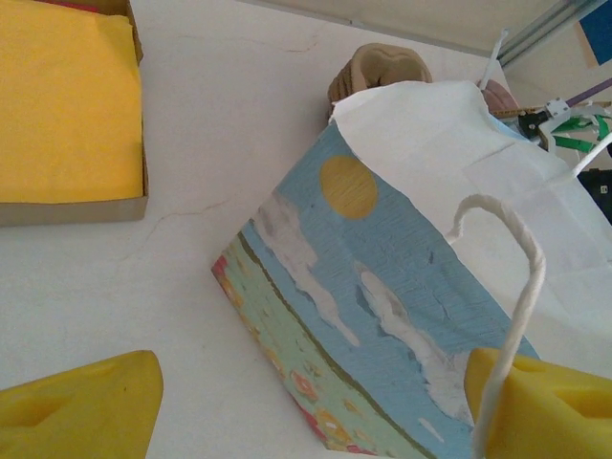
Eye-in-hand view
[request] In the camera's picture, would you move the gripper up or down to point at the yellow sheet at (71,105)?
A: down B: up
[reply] B
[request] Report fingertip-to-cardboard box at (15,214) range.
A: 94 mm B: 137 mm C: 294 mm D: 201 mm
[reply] C
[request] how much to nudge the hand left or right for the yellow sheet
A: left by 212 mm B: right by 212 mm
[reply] A
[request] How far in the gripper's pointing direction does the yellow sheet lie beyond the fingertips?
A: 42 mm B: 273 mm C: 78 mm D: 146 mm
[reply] B
